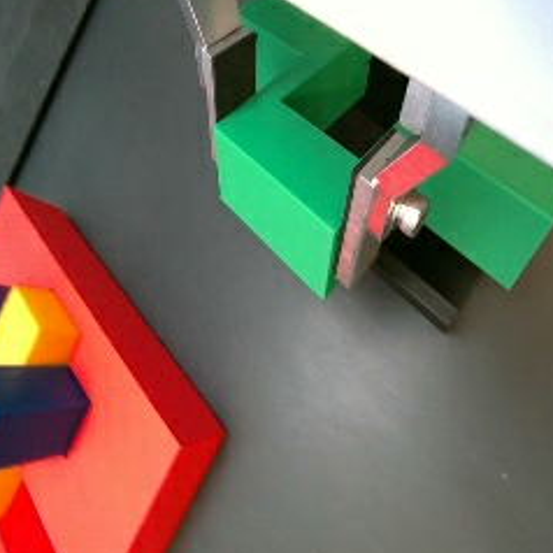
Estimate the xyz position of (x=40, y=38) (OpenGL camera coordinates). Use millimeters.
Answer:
(-231, 175, -344)

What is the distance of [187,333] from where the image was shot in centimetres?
26.6

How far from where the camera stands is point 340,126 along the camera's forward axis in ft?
0.75

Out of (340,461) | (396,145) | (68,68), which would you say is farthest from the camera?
(68,68)

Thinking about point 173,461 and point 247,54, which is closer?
point 247,54

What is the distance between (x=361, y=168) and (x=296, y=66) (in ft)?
0.28

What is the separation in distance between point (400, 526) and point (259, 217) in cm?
14.8

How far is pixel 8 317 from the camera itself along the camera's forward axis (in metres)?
0.22

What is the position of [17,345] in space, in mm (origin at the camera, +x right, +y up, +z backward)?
(-157, -31, -214)

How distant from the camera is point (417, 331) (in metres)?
0.21

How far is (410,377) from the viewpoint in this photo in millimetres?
207

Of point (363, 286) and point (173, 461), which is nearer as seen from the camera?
point (173, 461)

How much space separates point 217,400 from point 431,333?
0.462ft

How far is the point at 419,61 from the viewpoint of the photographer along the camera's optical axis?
7.0 centimetres

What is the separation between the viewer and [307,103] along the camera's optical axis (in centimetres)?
17.8

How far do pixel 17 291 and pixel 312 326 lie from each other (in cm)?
18.7

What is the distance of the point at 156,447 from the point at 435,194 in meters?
0.17

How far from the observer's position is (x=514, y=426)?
186 millimetres

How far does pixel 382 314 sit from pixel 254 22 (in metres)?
0.14

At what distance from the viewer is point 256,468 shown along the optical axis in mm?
234

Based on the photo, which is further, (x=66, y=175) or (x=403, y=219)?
(x=66, y=175)

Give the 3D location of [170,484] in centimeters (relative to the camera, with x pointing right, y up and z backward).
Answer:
(-6.1, -9.0, -20.7)

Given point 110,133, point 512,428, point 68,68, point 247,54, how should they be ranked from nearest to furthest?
point 247,54
point 512,428
point 110,133
point 68,68
